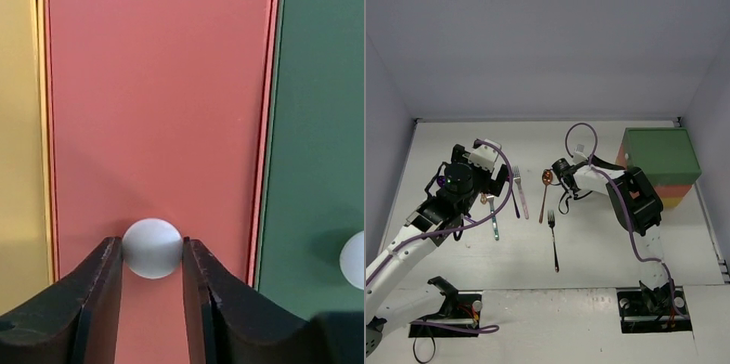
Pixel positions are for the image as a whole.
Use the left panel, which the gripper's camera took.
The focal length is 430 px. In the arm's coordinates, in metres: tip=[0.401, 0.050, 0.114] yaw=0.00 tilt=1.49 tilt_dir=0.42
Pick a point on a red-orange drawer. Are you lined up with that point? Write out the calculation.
Red-orange drawer: pixel (159, 92)
Where the gripper would land if it went straight down: (149, 247)
Gap right in the image ~ 0.008 m
Gap up in the image ~ 0.052 m
Image right, in the arm's axes = (cos(yaw), sin(yaw)) = (cos(0.00), sin(0.00)) = (1.000, 0.000)
Image up, in the arm's axes = (-sin(yaw), cos(yaw)) = (0.000, 1.000)
Move = gap right * image right + gap up * image up = 0.008 * (1.000, 0.000) + 0.052 * (0.000, 1.000) = (0.008, 0.052) m
New position = tip + move = (0.401, 0.050) + (0.008, 0.052) = (0.409, 0.102) m
Length of the move = sqrt(0.008**2 + 0.052**2) = 0.053 m
Lined up (within 0.02 m)? 0.053 >= 0.02, so no
